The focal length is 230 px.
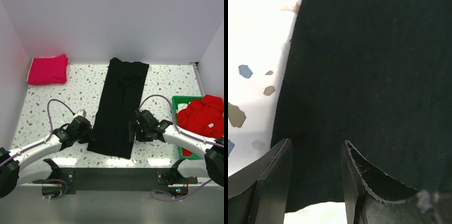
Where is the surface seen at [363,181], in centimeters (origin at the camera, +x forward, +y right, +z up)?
(8.2, 0.8, -2.5)

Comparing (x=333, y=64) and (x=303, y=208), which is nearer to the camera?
(x=333, y=64)

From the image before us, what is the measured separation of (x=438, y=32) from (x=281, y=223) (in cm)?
19.9

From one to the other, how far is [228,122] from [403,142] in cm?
16.5

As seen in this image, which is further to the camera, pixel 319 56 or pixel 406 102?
pixel 406 102

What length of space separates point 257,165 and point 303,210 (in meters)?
0.125

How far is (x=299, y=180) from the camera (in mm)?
187

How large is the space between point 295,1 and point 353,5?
4.4 cm

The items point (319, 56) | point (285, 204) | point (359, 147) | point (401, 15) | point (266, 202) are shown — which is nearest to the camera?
point (266, 202)

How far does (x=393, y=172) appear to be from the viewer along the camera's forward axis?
23.8 centimetres

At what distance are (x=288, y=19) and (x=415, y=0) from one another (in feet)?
0.353

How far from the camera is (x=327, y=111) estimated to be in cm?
18.0

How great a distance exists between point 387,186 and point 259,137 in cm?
11.4

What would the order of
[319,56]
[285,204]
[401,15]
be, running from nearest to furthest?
[285,204] → [319,56] → [401,15]

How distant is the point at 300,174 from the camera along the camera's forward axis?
18.6cm

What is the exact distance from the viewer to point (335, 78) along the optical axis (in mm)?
174

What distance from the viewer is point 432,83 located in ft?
0.738

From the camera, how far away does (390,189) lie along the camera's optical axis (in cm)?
7.3

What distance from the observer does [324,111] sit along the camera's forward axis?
0.179 meters

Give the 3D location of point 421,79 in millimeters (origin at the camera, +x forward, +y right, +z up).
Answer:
(217, 77, 31)

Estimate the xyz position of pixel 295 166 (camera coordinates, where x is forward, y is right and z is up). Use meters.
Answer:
(0.182, -0.036, -0.044)

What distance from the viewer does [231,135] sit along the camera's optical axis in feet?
0.501

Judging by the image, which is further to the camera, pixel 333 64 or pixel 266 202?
pixel 333 64
